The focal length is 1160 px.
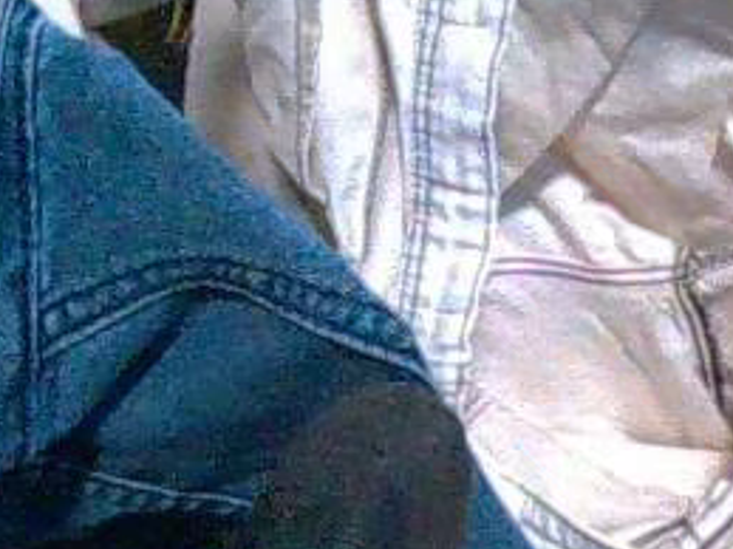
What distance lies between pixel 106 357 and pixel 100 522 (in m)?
0.044

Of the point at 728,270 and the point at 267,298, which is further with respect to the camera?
the point at 728,270

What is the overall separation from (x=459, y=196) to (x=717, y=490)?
0.467 feet

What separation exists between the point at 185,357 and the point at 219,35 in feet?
0.897

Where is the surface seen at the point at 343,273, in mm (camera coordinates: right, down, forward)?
(-4, 0, 224)

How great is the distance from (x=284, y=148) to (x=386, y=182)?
0.057 meters

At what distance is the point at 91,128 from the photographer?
0.237 meters

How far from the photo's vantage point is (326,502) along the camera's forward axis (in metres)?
0.078

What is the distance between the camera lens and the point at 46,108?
0.238 meters

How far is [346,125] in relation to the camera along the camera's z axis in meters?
0.435

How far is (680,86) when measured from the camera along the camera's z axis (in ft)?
1.449

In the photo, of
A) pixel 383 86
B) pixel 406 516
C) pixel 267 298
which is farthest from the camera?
pixel 383 86

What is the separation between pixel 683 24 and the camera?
0.433 m

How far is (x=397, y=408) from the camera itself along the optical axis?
0.312 ft

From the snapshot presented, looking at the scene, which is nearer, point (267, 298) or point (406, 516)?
point (406, 516)

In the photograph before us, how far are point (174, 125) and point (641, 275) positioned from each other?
283 millimetres

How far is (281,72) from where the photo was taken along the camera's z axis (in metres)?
0.453

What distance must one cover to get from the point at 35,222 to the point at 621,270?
291mm

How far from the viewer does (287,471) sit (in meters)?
0.086

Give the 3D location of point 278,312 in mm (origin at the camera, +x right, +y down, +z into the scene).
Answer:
(-16, 8, 229)

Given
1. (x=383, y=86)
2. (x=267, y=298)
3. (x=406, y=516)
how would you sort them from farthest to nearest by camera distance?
(x=383, y=86) > (x=267, y=298) > (x=406, y=516)

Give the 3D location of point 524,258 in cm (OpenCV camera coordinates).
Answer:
(6.9, -0.6, 49.2)
